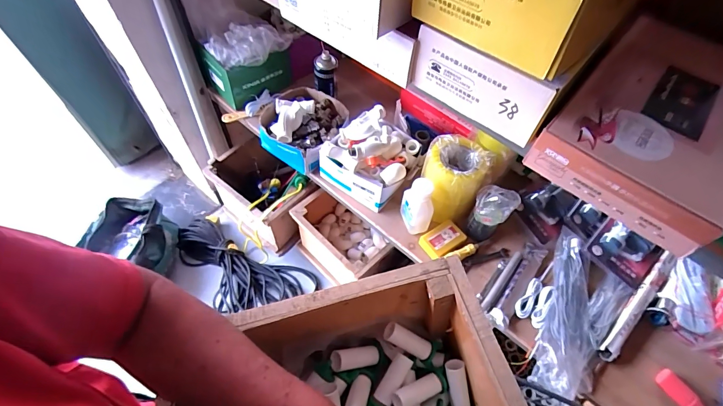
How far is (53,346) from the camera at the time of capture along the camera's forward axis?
25.7 cm

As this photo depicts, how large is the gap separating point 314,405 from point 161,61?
108.8cm

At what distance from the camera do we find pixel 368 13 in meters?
0.42

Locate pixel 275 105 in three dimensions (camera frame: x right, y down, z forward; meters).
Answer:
(-0.228, -0.260, 1.004)

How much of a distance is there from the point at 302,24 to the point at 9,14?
125.7 cm

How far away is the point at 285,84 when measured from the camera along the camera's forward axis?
1.17m

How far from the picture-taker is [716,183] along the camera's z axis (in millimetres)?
347

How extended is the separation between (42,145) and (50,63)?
41.9 centimetres

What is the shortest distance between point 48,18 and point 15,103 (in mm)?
484

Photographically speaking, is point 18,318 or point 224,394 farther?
point 224,394

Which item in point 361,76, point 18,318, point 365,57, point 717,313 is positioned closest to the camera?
point 18,318

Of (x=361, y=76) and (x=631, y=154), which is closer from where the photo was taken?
(x=631, y=154)

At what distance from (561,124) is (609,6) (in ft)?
0.44

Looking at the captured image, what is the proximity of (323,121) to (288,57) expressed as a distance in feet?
0.81

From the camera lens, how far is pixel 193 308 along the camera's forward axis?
34.0 centimetres

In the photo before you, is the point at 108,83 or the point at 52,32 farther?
the point at 108,83

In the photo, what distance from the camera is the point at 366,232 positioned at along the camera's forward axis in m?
1.32

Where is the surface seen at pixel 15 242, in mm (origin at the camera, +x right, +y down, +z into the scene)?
(-210, 24, 237)

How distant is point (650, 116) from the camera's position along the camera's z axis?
15.80 inches

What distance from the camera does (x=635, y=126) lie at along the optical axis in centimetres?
39.1

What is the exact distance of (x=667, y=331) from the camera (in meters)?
0.80

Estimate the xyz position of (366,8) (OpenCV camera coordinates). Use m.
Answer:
(0.007, -0.219, 0.416)

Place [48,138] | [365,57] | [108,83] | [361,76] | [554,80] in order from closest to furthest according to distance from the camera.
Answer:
[554,80] → [365,57] → [361,76] → [108,83] → [48,138]
